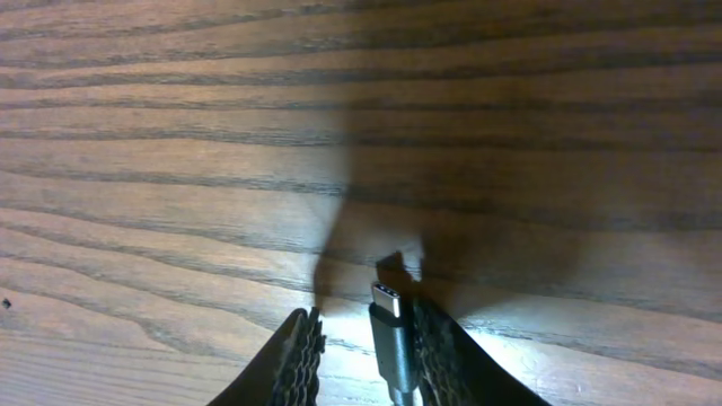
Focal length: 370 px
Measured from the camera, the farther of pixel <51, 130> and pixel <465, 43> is pixel <51, 130>.
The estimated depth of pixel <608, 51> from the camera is 6.5cm.
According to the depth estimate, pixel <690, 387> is 8.4cm from the camera.
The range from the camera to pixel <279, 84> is 8.1cm.
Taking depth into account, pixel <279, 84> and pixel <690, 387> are 11.7cm apart.
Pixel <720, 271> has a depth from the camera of 7.4cm.
